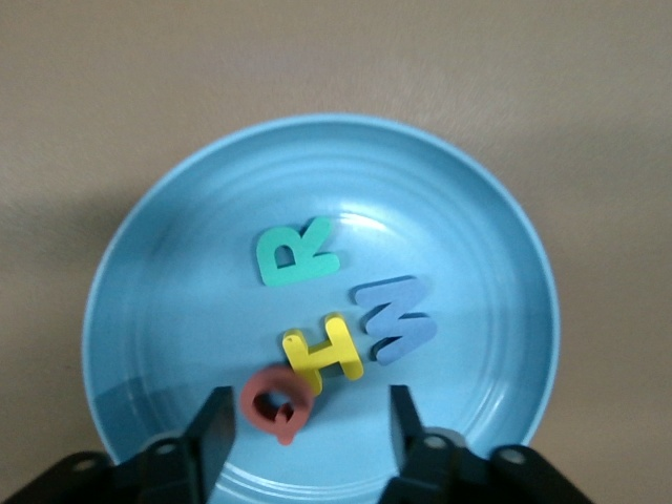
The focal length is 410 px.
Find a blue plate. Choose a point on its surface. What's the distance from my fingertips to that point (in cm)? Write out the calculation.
Where the fingertips would meet: pixel (311, 401), depth: about 16.4 cm
Blue plate: pixel (190, 273), depth: about 17.3 cm
Ahead = object depth - fingertip depth = 17.3 - 16.4 = 0.9 cm
Right of the fingertips: about -5.2 cm
Down from the fingertips: about -5.1 cm
Straight-line distance = sqrt(ahead^2 + right^2 + down^2) = sqrt(0.9^2 + (-5.2)^2 + (-5.1)^2) = 7.3 cm
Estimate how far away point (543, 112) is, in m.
0.186
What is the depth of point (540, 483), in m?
0.094
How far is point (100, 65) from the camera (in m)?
0.165
